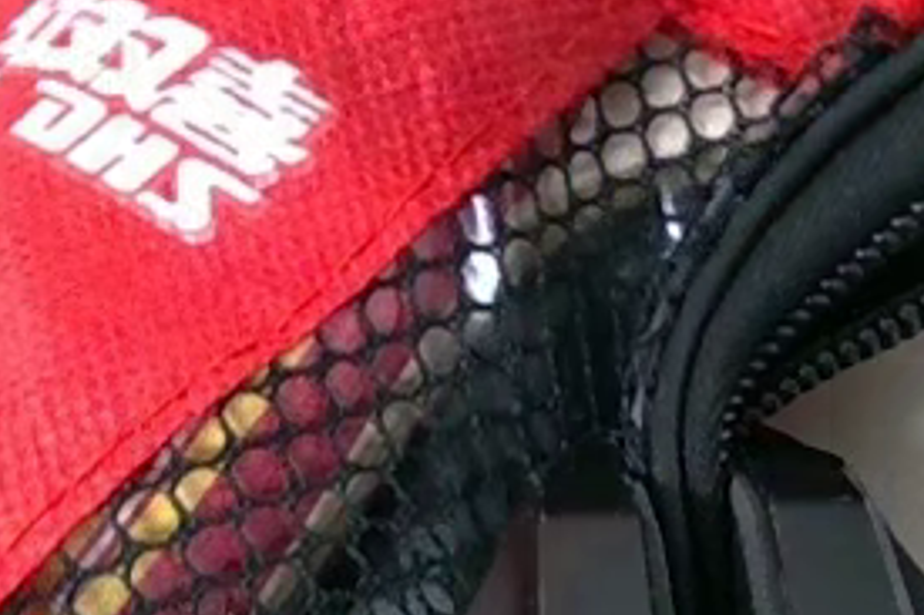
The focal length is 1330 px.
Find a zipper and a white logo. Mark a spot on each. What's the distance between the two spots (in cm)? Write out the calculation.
Zipper: pixel (787, 364), depth ≈ 8.8 cm
White logo: pixel (230, 112), depth ≈ 9.9 cm
Difference in the image plane ≈ 4.4 cm
Depth difference = 9.9 - 8.8 = 1.1 cm
Distance = √(difference in the image plane² + depth difference²) = √(4.4² + 1.1²) = 4.5 cm
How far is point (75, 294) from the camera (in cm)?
9.6
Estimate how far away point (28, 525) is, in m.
0.09
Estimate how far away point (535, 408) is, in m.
0.10
